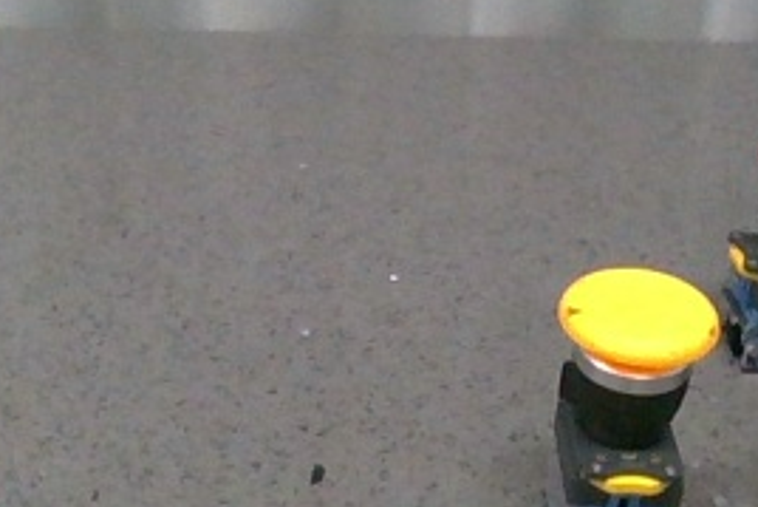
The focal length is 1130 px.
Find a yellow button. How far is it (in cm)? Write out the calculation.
Pixel: (640, 321)
Edge pixels: (561, 322), (716, 322)
Apparent size = 716 - 561 = 155 px
Real size ≈ 3.7 cm
Depth = focal length × real size / apparent size = 1130 × 3.7 / 155 = 27.0 cm
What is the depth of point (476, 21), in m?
0.679
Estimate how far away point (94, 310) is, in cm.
41.2
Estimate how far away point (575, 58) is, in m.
0.654
